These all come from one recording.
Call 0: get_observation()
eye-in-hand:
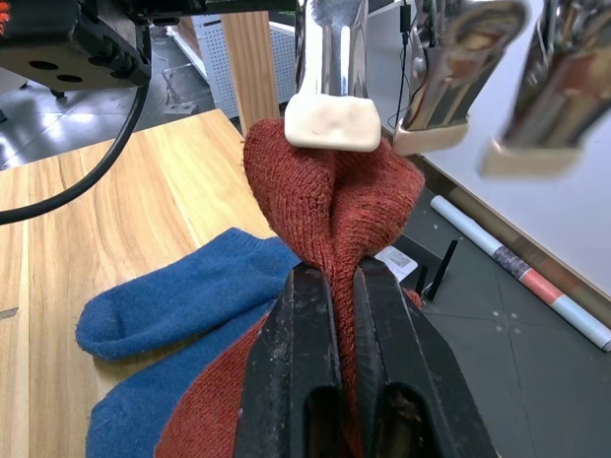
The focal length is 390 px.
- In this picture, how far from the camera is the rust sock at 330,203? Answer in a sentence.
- In this image, the depth of the rust sock at 330,203 is roughly 10 cm.
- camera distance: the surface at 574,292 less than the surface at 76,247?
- no
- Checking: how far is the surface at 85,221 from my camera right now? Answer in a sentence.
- The surface at 85,221 has a depth from the camera of 36 cm.
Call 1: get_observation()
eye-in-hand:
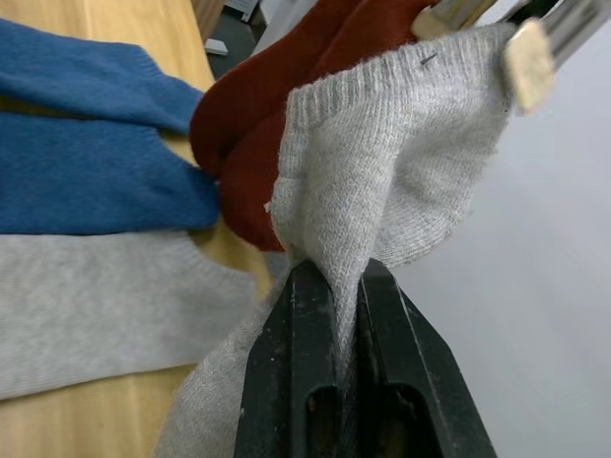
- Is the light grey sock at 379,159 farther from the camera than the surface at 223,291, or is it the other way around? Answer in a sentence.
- Of the light grey sock at 379,159 and the surface at 223,291, the more remote from the camera is the surface at 223,291.
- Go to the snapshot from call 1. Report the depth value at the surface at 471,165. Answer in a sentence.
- The distance from the camera to the surface at 471,165 is 10 cm.
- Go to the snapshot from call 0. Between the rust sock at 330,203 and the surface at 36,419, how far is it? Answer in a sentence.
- The 3D distance between the surface at 36,419 and the rust sock at 330,203 comes to 25 cm.
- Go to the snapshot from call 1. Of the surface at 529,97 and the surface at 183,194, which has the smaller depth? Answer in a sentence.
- Between the surface at 529,97 and the surface at 183,194, the lens is nearest to the surface at 529,97.
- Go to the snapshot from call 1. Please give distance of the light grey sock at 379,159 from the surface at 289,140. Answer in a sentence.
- The direct distance between the light grey sock at 379,159 and the surface at 289,140 works out to 3 cm.
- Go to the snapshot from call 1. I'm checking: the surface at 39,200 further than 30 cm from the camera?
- no
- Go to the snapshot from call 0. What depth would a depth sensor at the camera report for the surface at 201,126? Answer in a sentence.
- The z-distance from the camera to the surface at 201,126 is 48 cm.
